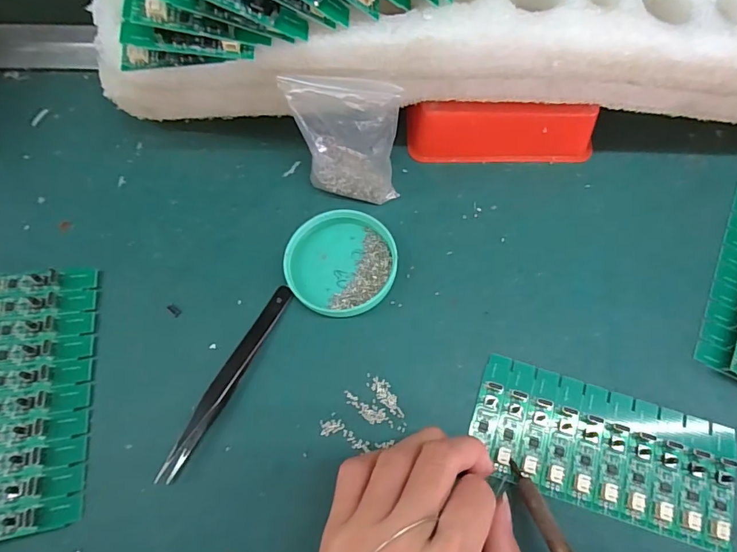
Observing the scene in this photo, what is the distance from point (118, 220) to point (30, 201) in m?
0.06

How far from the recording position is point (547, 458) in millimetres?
232

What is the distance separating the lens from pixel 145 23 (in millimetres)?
228

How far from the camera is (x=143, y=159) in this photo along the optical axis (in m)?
0.33

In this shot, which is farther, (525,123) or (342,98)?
(525,123)

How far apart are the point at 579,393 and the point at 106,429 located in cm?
26.1

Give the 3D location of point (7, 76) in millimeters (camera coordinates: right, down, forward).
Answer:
(-268, -150, 369)

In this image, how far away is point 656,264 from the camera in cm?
26.6

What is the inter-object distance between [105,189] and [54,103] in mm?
94

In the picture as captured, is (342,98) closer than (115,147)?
Yes

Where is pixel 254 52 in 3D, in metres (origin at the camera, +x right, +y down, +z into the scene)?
(-0.058, -0.117, 0.243)

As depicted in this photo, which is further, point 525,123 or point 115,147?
point 115,147

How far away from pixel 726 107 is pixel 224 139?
1.105 ft

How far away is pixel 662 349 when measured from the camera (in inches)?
9.74

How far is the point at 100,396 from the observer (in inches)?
10.60

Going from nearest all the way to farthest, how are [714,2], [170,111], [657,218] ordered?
[714,2] → [657,218] → [170,111]

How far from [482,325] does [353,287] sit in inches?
3.21

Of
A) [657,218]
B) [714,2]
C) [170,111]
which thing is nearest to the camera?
[714,2]

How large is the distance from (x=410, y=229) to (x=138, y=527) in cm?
21.6

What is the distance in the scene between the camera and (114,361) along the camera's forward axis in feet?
0.91

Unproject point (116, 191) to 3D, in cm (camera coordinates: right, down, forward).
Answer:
(-16.6, -5.6, 32.1)

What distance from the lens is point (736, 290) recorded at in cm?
25.6

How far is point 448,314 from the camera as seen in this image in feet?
0.88
